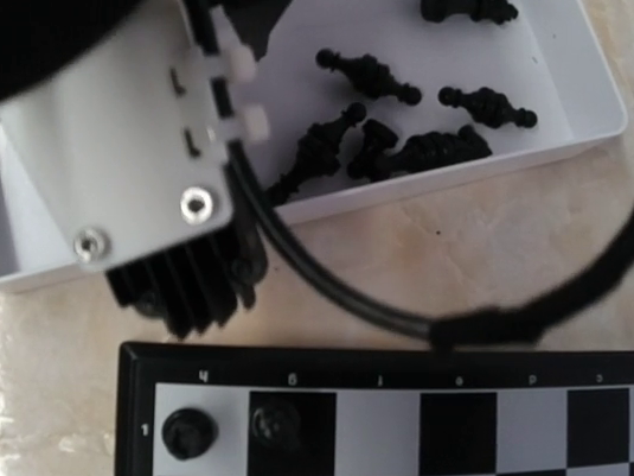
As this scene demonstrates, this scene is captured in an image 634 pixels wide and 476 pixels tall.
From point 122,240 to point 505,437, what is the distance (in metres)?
0.169

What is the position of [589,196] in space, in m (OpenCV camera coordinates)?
(0.127, -0.019, 0.267)

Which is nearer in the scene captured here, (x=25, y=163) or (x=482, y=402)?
(x=25, y=163)

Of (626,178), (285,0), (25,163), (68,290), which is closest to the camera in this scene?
(25,163)

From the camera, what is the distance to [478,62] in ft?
0.874

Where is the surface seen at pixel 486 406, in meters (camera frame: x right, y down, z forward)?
(0.065, 0.064, 0.223)

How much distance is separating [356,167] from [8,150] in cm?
14.0

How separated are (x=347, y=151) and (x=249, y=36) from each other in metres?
0.076

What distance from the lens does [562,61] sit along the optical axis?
0.852 feet

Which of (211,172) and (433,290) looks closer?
(211,172)

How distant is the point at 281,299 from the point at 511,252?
0.101m

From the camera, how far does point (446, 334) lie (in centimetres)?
11.1

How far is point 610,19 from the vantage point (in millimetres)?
290

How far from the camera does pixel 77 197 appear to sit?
0.397 feet

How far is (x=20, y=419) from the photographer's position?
210 millimetres

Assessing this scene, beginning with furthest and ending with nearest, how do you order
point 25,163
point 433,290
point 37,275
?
point 433,290 > point 37,275 > point 25,163

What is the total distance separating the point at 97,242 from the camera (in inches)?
4.84

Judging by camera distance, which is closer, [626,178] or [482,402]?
[482,402]

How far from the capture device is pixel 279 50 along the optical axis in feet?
0.824

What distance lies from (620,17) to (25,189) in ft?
0.987

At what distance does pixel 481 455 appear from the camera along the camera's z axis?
21.9cm

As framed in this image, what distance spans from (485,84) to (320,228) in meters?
0.102

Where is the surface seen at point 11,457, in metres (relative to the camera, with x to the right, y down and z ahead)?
(-0.115, 0.083, 0.206)
